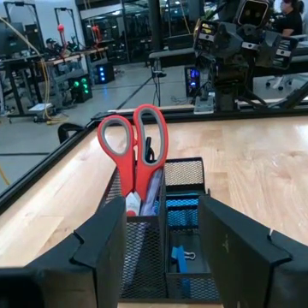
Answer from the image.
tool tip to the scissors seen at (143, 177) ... 16.9 centimeters.
